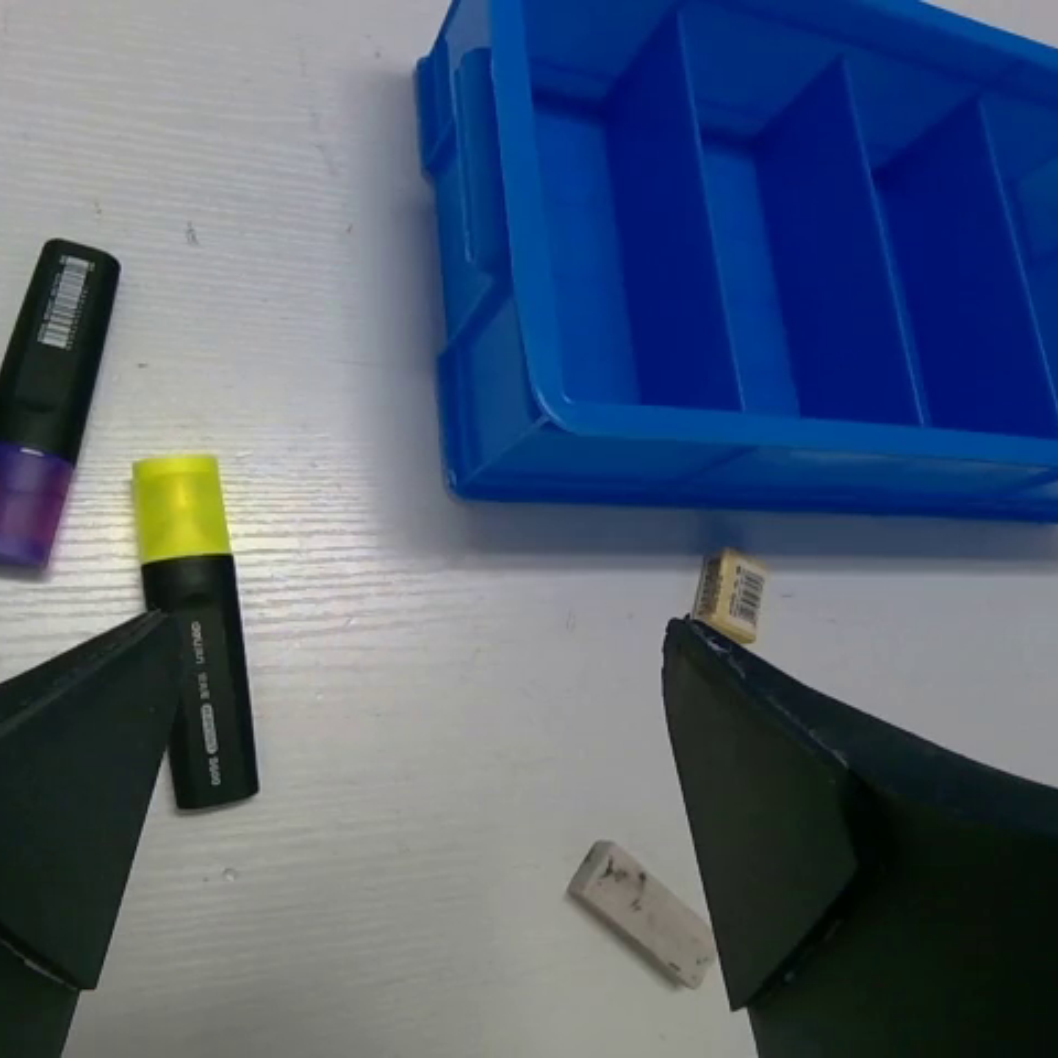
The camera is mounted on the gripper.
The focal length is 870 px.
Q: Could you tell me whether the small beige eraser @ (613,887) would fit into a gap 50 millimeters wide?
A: Yes
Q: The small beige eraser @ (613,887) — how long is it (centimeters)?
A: Roughly 5.9 centimeters
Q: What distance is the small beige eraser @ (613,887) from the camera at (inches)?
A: Roughly 11.5 inches
